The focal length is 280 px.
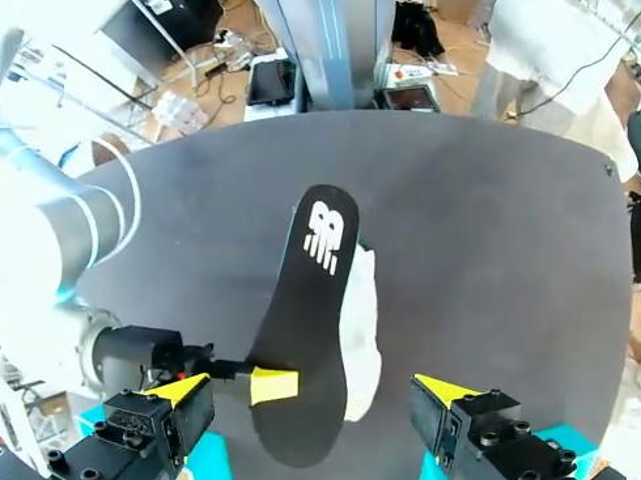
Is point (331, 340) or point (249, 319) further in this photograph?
point (249, 319)

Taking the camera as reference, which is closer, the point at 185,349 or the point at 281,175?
the point at 185,349

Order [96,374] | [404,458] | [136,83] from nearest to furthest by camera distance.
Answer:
[96,374] < [404,458] < [136,83]

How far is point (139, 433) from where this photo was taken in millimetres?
54

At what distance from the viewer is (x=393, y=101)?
92.9 cm

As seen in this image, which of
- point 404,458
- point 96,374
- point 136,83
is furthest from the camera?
point 136,83

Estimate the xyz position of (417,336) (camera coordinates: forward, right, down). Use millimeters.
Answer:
(420, 164, 157)

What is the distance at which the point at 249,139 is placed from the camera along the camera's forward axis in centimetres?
51.6

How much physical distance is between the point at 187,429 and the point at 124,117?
223.8cm

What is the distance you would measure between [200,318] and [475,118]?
674mm

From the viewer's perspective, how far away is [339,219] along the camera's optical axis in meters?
0.237

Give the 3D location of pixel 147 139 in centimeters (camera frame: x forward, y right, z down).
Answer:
(150.1, -113.5, -71.2)

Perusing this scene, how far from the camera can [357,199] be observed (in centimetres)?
46.8

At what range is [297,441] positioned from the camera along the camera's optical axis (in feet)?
0.643

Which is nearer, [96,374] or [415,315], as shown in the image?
[96,374]

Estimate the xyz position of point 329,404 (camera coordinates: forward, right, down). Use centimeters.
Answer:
(20.1, 0.8, 13.6)

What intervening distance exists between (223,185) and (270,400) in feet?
1.373

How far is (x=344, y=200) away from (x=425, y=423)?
193 millimetres

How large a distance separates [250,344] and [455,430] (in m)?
0.452

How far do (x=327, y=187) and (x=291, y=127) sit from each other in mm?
320

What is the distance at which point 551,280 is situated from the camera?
0.393m

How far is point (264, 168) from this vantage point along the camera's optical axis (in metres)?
0.501

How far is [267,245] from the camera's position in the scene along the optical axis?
1.570ft
